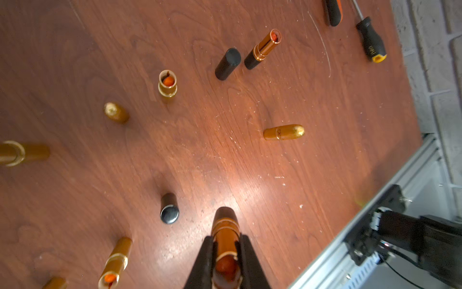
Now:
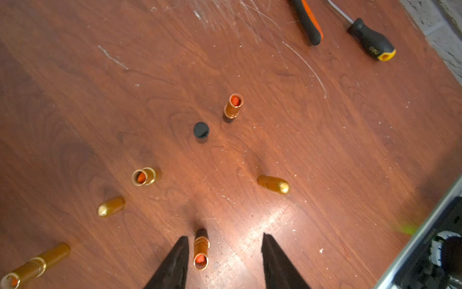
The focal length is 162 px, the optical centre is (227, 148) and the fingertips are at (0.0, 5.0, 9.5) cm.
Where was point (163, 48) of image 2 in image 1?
out of view
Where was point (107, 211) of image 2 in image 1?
[116, 110]
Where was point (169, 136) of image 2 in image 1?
[188, 61]
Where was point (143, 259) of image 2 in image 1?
[140, 182]
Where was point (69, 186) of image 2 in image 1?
[59, 76]
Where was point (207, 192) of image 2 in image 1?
[216, 130]
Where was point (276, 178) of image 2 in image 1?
[290, 125]
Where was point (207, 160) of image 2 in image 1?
[222, 99]
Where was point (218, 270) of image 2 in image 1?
[213, 207]
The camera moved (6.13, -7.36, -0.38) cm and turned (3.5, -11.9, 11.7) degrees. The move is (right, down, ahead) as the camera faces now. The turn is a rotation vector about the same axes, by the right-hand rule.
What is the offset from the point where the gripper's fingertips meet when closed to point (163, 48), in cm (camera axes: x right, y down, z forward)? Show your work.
In image 1: out of view, so can't triangulate
Depth by eye ≈ 25.0 cm
Right of the camera ≈ -9.9 cm
Down from the camera ≈ -14.5 cm
Offset = (right, down, depth) - fingertips = (-9.9, -14.5, 25.0) - (0.0, 5.0, 9.5) = (-9.9, -19.5, 15.5) cm
Between the fingers? no
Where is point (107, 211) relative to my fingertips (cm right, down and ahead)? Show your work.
In image 1: (116, 110)
Lens distortion: small, but non-square pixels can throw off triangulation
Depth by eye ≈ 19.2 cm
Right of the camera ≈ -14.3 cm
Down from the camera ≈ 7.0 cm
Offset = (right, down, depth) - fingertips = (-14.3, 7.0, 19.2) - (0.0, 5.0, 9.5) = (-14.3, 2.0, 9.7) cm
Between the fingers? no
